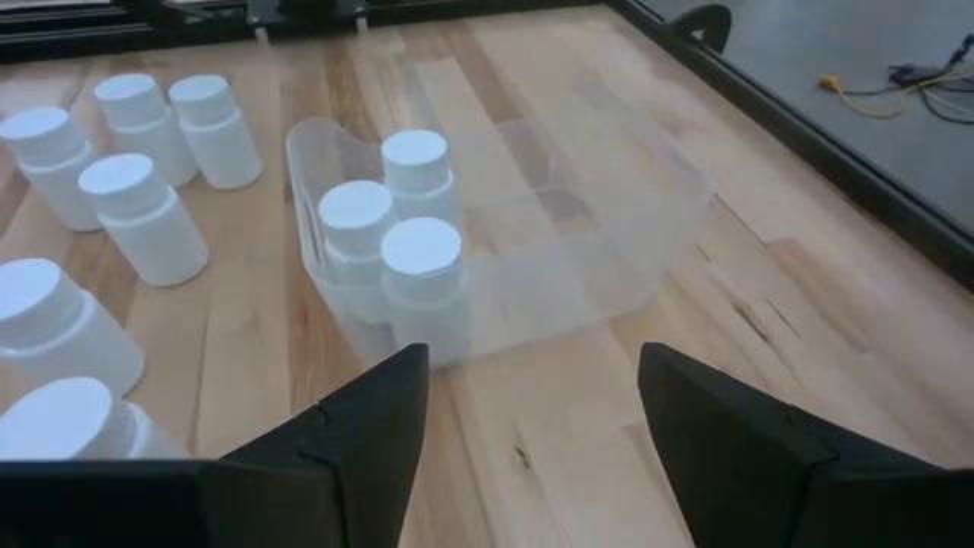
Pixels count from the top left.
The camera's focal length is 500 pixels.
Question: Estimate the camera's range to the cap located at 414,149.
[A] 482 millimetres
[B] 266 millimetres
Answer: B

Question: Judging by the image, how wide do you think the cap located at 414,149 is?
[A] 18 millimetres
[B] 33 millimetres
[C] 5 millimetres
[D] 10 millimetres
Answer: B

